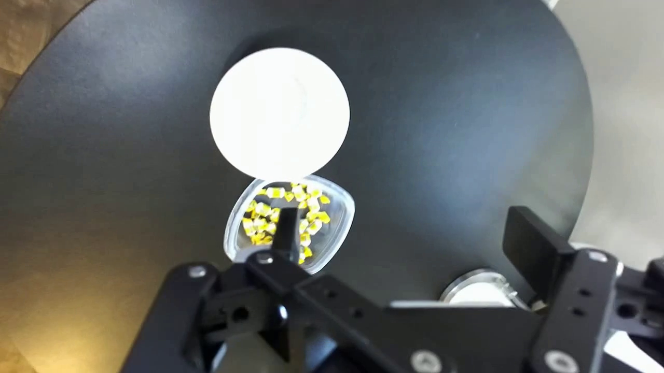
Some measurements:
- how about the point at [619, 154], is it farther than 150 cm from the camera
Reply YES or NO.
- NO.
- Check whether the point at [480, 296] lies at a greater depth than the point at [109, 325]. Reply YES or NO.
- YES.
- How far from the camera would you say the point at [1, 86] is in cm?
- The camera is 113.1 cm from the point at [1, 86].
- I need the depth offset of the point at [53, 335] relative to the point at [26, 204], please. Use cm.
- Approximately 9.4 cm.
